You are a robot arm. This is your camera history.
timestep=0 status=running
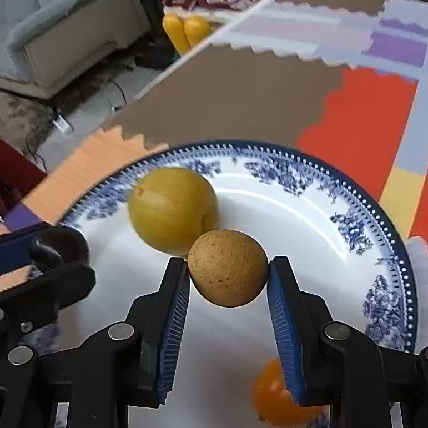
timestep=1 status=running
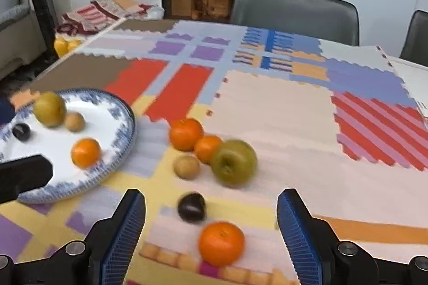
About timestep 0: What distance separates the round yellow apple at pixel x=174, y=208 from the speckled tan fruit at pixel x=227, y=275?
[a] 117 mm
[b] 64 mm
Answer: [b] 64 mm
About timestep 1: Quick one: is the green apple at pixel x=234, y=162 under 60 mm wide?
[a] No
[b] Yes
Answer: [b] Yes
